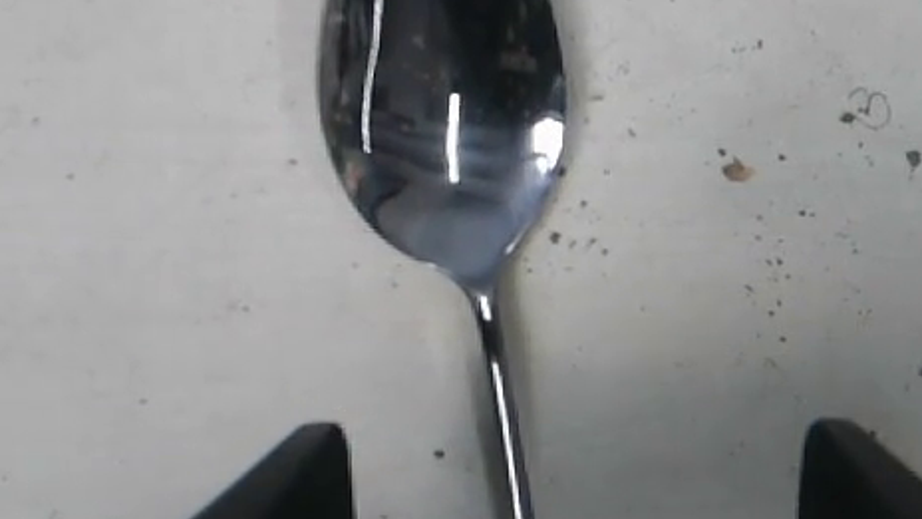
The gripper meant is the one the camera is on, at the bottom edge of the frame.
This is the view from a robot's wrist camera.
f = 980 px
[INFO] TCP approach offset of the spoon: 3.8cm
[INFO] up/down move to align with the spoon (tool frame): 4.5cm up
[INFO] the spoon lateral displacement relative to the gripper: 1.9cm left
